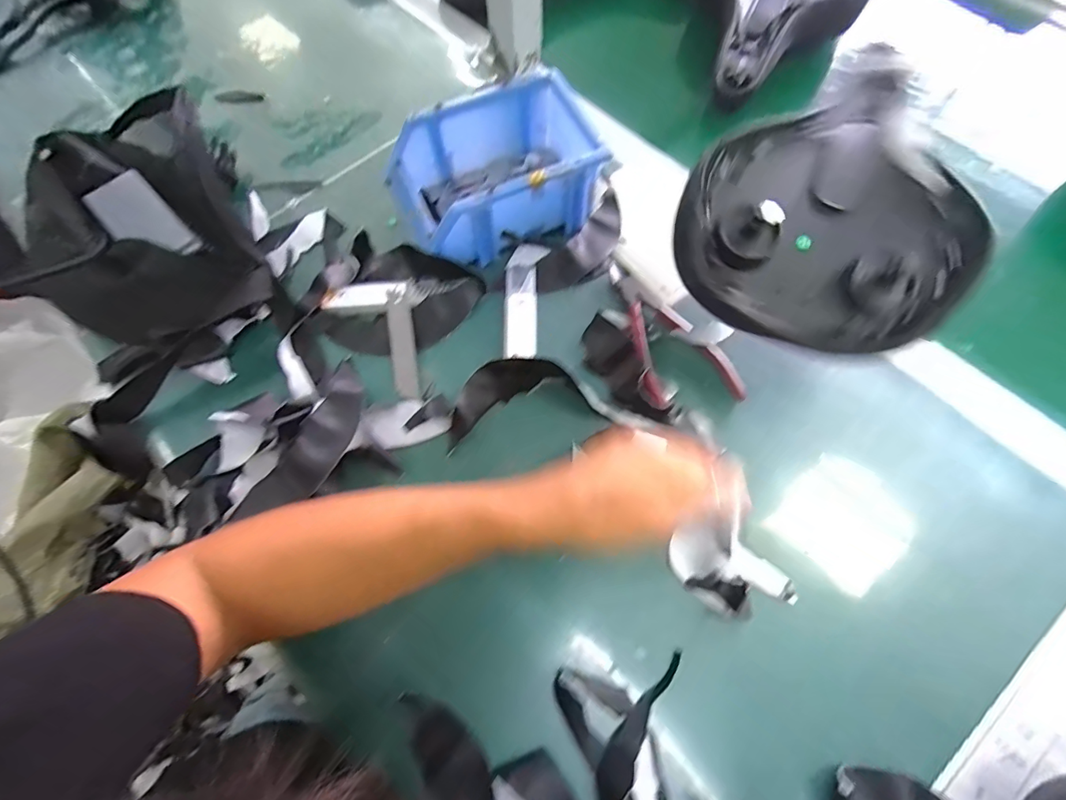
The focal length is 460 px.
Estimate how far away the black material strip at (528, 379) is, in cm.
36.6
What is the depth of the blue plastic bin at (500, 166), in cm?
41.4
